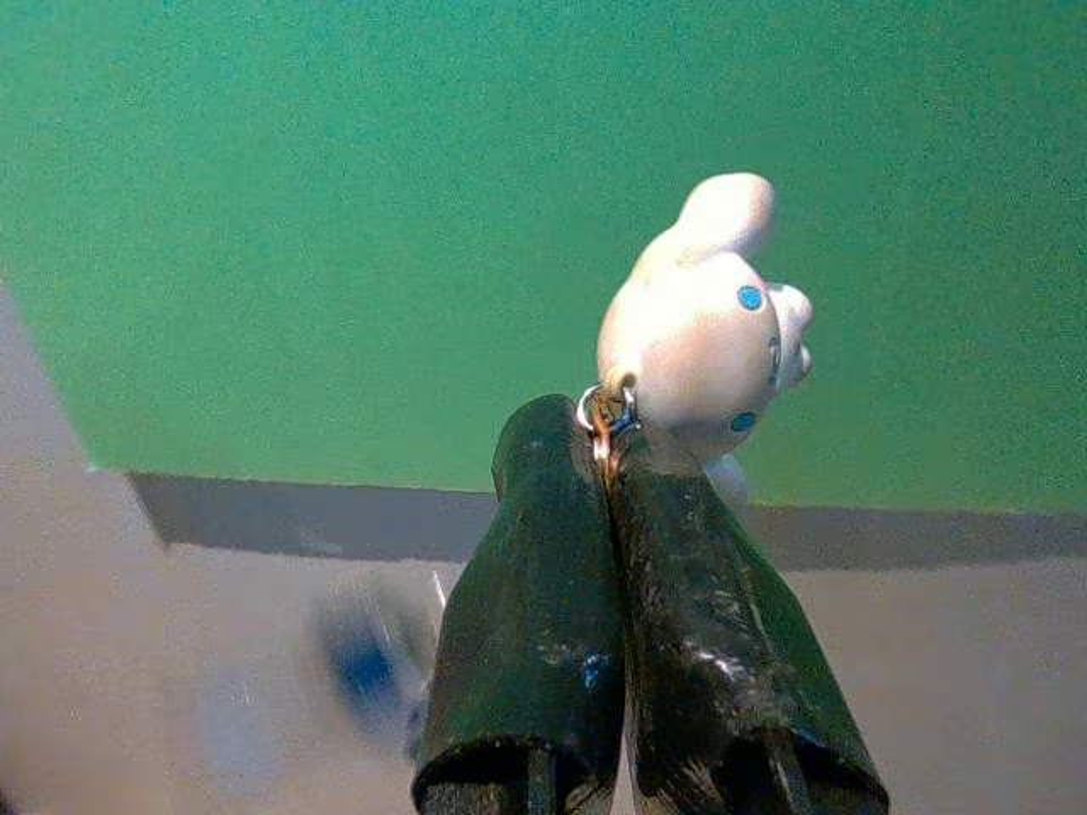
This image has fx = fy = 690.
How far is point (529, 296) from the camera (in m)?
0.27
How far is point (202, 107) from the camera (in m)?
0.26
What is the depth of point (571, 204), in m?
0.25
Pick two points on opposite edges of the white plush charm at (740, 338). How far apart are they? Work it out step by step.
Actual span ≈ 3.3 cm
Endpoints: (628, 282), (807, 371)
Span in pixels = √((807 - 628)² + (371 - 282)²) = 200 px
